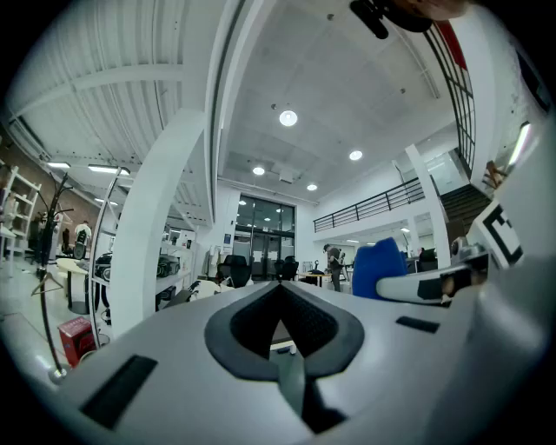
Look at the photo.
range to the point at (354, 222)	5660mm
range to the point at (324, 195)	8258mm
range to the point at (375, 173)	5116mm
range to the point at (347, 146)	4981mm
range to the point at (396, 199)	4018mm
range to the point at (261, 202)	7558mm
